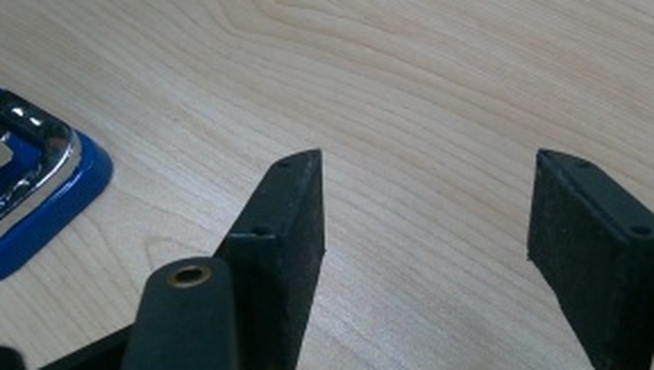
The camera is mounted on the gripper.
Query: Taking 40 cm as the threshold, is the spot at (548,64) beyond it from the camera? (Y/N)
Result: N
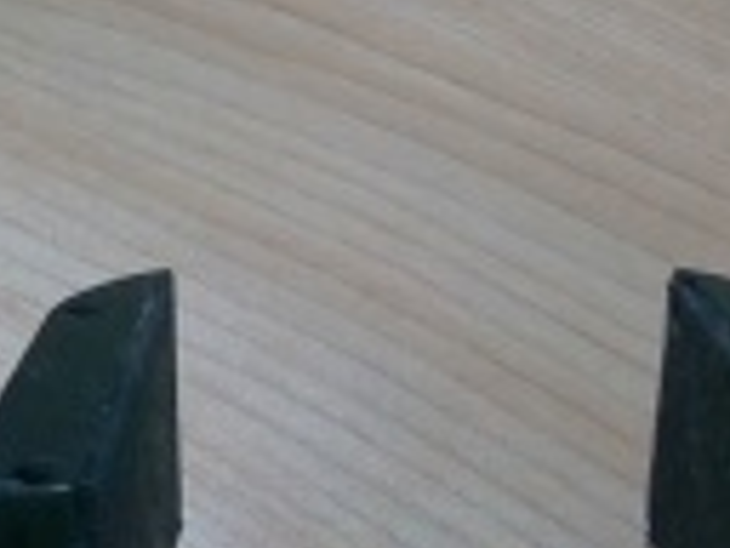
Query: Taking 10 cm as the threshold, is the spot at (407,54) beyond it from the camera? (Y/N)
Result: Y
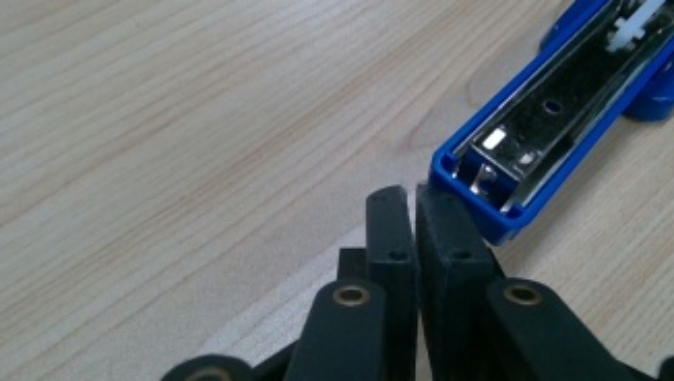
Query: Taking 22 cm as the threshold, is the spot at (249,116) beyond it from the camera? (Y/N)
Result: N
